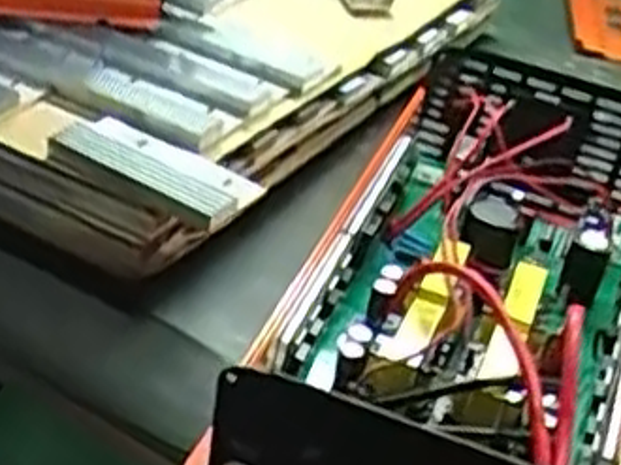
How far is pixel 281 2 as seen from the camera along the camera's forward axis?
724mm

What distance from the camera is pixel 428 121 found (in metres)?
0.59

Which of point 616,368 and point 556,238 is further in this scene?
point 556,238

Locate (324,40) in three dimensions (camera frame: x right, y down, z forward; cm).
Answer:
(0.8, -11.5, 68.3)

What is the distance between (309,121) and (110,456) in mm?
634

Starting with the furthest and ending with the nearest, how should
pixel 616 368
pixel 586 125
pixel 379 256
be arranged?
pixel 586 125
pixel 379 256
pixel 616 368

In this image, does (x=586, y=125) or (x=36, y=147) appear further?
(x=586, y=125)

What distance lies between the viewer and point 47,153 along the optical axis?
1.586 ft

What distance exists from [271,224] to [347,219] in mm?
77

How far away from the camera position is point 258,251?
1.846ft

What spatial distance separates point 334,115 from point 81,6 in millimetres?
141

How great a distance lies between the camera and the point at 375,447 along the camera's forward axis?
0.36 meters

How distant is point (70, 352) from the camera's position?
0.49 m

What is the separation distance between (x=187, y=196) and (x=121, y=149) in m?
0.05

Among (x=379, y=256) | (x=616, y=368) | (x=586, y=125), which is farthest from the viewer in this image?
(x=586, y=125)

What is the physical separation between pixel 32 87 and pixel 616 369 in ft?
0.93

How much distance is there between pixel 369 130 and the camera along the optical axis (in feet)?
2.06

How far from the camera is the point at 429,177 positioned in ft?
1.88

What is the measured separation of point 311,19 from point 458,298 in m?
0.30

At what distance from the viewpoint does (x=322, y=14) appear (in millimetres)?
680

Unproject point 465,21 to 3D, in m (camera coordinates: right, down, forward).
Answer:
(0.089, -0.122, 0.668)

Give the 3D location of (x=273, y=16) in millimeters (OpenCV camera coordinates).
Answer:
(-24, -140, 736)
